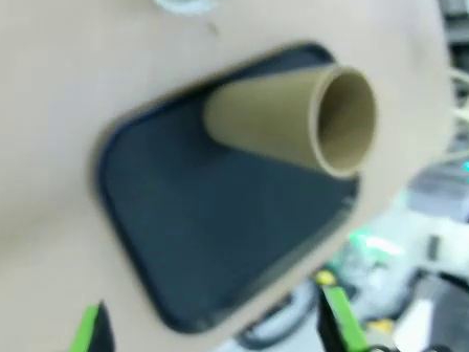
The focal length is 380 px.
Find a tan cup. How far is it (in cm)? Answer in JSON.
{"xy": [311, 119], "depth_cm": 25.9}
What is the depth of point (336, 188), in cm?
50.5
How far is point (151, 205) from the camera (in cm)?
37.2
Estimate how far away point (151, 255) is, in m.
0.378
